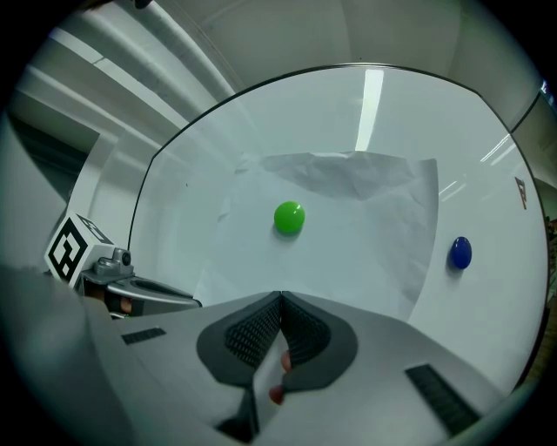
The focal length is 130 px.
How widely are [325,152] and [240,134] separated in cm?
14.8

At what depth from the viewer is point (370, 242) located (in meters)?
0.095

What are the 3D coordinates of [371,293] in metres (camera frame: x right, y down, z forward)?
(0.072, 0.055, 0.085)

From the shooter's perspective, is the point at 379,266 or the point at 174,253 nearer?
the point at 379,266

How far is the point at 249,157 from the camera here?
0.539ft

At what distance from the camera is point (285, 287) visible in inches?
4.35

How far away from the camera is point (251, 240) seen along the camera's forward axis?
0.437 feet

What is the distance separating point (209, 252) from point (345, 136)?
0.695 feet

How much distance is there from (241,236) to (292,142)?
0.127 meters

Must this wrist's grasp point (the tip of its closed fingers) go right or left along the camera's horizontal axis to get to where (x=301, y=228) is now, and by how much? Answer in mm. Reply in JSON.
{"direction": "right", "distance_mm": 26}

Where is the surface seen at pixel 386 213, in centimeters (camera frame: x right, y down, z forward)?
(9.0, -1.0, 9.4)

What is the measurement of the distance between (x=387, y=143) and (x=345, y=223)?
105 mm

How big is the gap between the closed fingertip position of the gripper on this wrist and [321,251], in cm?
5.2

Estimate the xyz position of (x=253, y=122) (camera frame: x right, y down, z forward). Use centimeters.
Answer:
(-4.5, -17.2, 18.5)

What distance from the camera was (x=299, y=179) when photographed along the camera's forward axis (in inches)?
5.10

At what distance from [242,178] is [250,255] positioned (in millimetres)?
97

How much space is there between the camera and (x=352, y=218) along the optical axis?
0.341 ft

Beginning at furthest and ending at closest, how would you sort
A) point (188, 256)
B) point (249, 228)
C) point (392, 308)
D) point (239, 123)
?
point (239, 123) > point (188, 256) > point (249, 228) > point (392, 308)

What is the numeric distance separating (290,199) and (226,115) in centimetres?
27.3

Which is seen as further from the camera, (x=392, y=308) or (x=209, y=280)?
(x=209, y=280)

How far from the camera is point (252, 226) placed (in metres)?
0.136

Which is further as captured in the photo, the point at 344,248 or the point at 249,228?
the point at 249,228

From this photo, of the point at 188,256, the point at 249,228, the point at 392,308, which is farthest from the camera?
the point at 188,256

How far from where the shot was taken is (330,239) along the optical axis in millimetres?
107

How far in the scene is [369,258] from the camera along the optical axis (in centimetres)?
9.2

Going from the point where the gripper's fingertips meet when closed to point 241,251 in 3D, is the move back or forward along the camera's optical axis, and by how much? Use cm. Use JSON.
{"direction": "forward", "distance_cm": 2.8}

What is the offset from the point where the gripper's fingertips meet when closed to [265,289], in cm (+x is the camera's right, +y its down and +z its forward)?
(-0.7, 0.8, 0.9)
